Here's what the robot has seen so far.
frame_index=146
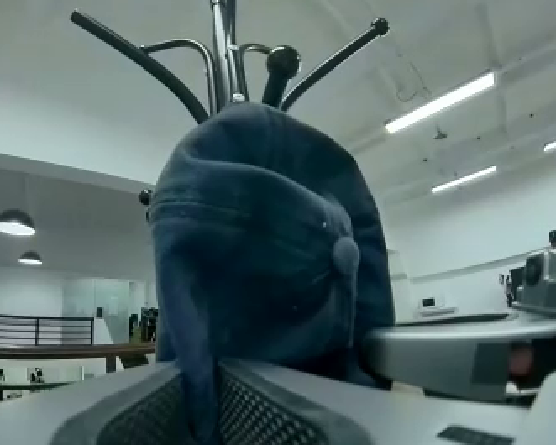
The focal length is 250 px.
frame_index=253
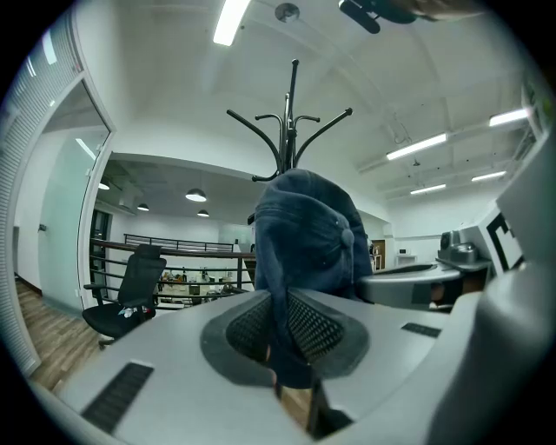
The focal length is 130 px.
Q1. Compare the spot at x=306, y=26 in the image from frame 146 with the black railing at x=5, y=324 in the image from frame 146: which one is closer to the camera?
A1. spot at x=306, y=26 in the image from frame 146

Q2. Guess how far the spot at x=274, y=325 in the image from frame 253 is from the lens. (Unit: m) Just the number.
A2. 0.09

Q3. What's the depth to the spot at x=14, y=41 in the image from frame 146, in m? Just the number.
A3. 1.00

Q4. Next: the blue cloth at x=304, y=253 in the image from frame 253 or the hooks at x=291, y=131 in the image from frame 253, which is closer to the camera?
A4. blue cloth

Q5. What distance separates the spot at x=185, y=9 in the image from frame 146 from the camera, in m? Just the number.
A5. 1.69

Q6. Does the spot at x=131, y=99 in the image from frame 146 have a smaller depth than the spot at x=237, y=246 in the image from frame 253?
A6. yep

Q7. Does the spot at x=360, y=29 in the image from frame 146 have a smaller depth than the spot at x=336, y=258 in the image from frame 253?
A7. nope

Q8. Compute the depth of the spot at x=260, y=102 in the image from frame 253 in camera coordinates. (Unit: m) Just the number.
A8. 1.83

